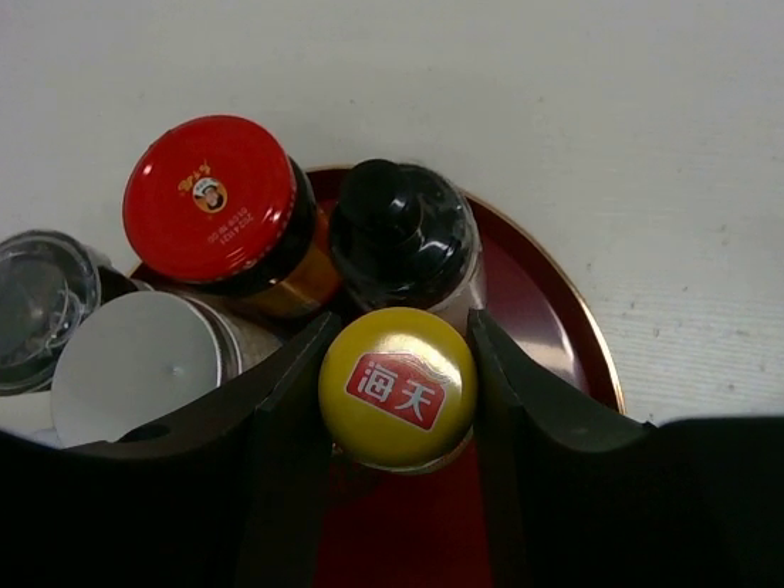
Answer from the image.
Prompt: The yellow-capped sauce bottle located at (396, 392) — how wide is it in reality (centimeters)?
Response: Approximately 3.2cm.

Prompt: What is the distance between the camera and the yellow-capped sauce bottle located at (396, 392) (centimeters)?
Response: It's about 11.1cm away.

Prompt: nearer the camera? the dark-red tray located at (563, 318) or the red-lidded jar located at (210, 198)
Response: Going with the red-lidded jar.

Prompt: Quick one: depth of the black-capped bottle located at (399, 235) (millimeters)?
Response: It's roughly 195mm from the lens.

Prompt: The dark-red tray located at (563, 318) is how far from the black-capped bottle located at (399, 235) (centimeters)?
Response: They're about 14.1cm apart.

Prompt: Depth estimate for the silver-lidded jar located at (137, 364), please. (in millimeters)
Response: Roughly 170mm.

